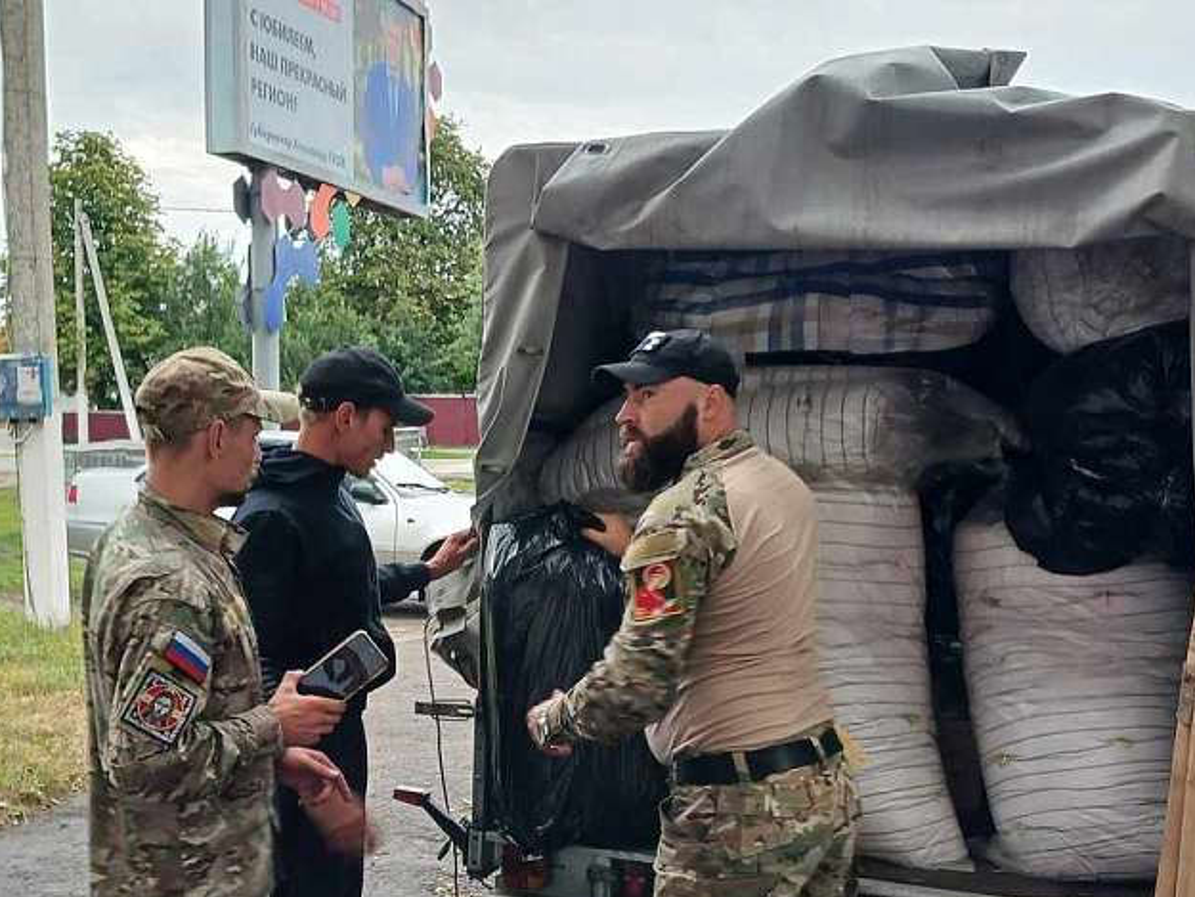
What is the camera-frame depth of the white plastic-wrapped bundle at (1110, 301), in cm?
312.9
